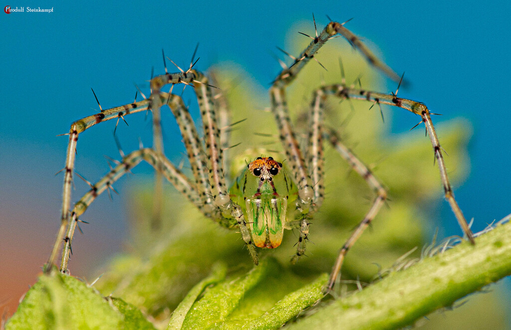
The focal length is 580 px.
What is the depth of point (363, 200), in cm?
3.4
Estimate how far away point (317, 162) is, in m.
0.033
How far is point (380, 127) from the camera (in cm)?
4.0
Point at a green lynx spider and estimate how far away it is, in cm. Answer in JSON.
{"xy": [213, 165], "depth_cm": 3.2}
